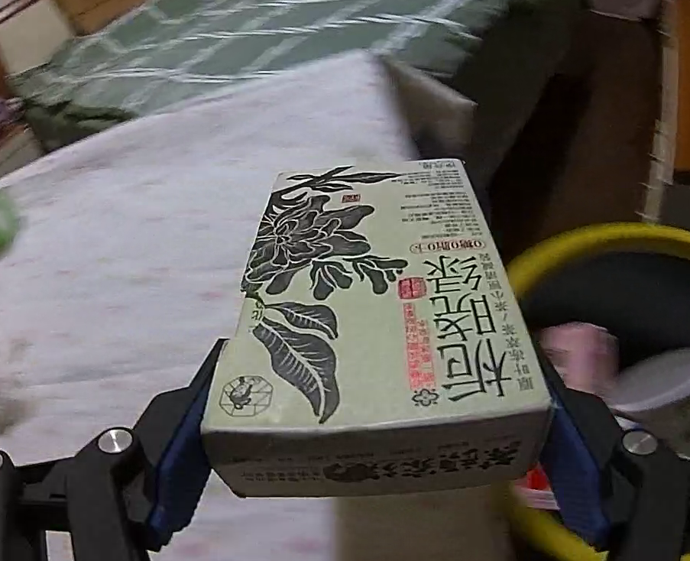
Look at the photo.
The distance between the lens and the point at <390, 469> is 10 centimeters.
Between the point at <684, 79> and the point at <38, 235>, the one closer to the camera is the point at <38, 235>.
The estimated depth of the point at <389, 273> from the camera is 12 centimeters.
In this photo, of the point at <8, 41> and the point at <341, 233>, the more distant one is the point at <8, 41>.
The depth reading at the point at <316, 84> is 40 centimeters.
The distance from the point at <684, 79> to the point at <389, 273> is 85 centimeters.
